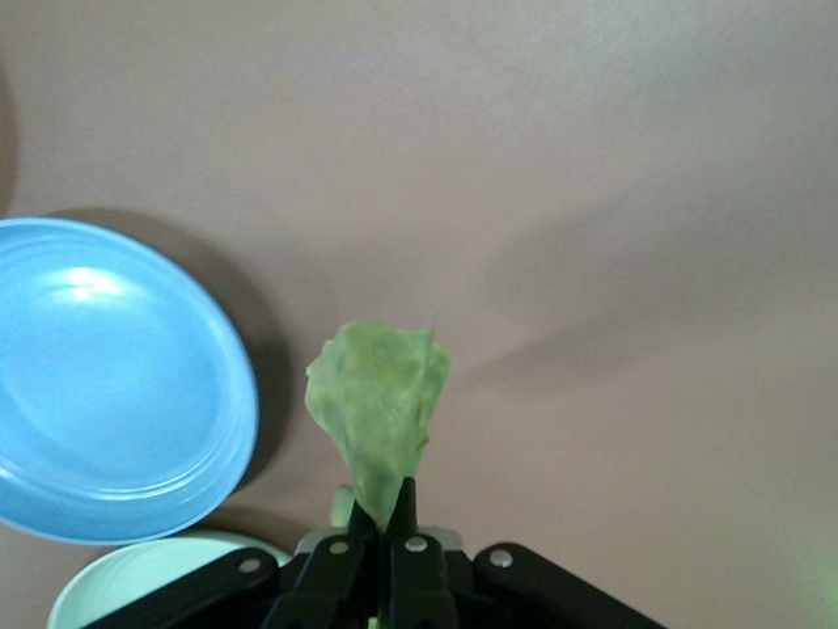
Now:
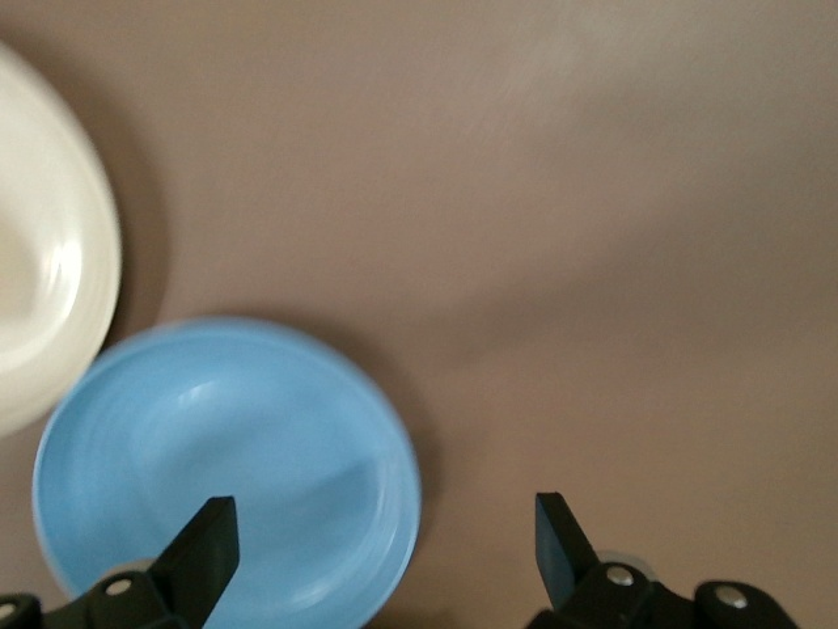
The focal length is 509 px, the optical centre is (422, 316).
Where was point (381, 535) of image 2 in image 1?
[225, 439]
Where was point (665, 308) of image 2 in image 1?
[516, 248]
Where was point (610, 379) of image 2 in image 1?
[457, 313]
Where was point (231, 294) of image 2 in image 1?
[77, 191]
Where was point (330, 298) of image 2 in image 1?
[178, 205]
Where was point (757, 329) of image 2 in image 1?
[607, 279]
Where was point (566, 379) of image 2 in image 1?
[412, 309]
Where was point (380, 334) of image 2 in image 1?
[228, 247]
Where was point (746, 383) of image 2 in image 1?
[592, 331]
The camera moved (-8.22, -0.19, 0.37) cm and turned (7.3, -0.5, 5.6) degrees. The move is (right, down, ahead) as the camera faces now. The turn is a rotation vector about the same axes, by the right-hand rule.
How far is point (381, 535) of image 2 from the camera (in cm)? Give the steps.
Same point in image 1: (225, 439)
Lens distortion: small
With the camera's turn undone = (225, 439) rotated by (-7.3, 0.5, -5.6) degrees = (238, 529)
Shift in x = 238 - 381 = -143 px
Pixels from centre = 238 - 422 = -184 px
Depth = (focal length * move right - pixels from centre * move ahead) / shift = (509 * (-8.22) - (-184) * 0.37) / (-143) = (-4183.98 - (-68.08)) / (-143) = -4115.9 / (-143) = 28.8 cm
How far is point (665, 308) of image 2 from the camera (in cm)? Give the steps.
Same point in image 1: (516, 248)
Lens distortion: small
With the camera's turn undone = (516, 248) rotated by (-7.3, 0.5, -5.6) degrees = (516, 304)
Shift in x = 516 - 665 = -149 px
Pixels from centre = 516 - 422 = 94 px
Depth = (focal length * move right - pixels from centre * move ahead) / shift = (509 * (-8.22) - 94 * 0.37) / (-149) = (-4183.98 - 34.78) / (-149) = -4218.76 / (-149) = 28.3 cm
